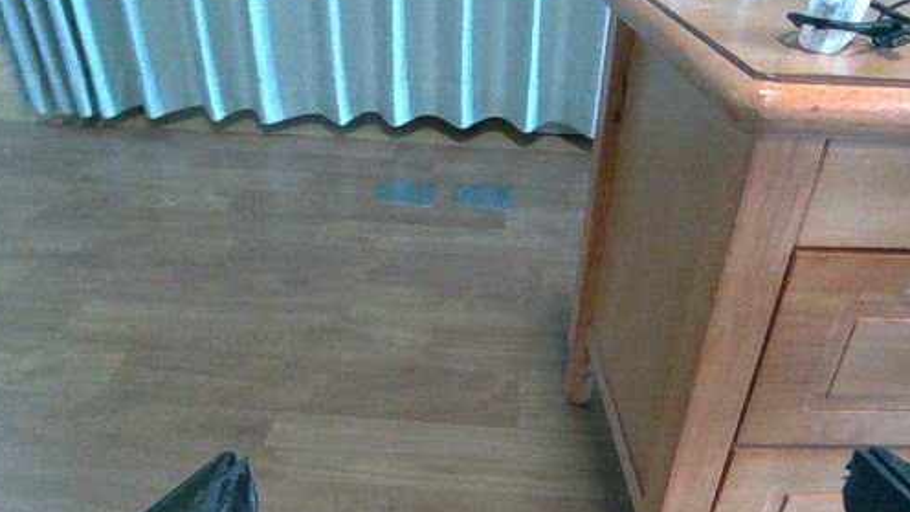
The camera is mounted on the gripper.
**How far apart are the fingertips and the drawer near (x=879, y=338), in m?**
around 0.419m

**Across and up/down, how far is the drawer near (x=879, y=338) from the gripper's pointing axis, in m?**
right: 0.240m and down: 0.158m

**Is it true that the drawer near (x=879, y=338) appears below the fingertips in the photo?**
no

